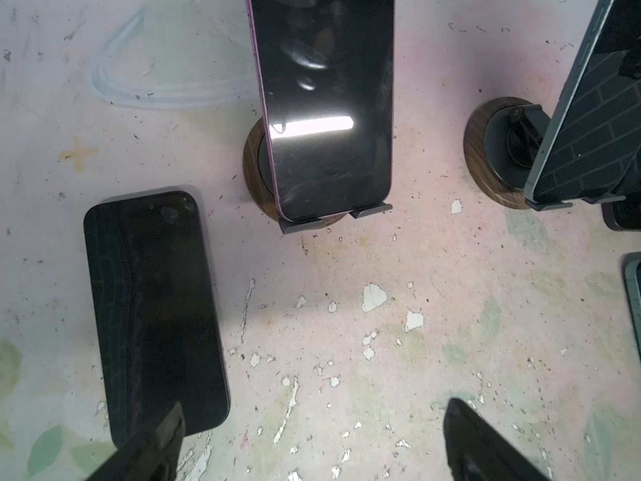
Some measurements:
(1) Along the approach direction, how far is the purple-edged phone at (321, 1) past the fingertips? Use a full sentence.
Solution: The purple-edged phone at (321, 1) lies ahead of the gripper tips, along the gripper axis, by 10.3 centimetres.
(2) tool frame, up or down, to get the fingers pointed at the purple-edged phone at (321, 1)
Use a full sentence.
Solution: In the gripper's frame, pointing straight at the purple-edged phone at (321, 1) requires the gripper to move up.
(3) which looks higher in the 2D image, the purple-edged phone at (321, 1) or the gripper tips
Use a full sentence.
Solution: The purple-edged phone at (321, 1) is higher in the 2D image.
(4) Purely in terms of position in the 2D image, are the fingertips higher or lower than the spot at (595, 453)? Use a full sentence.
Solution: In the 2D image, the fingertips appear higher than the spot at (595, 453).
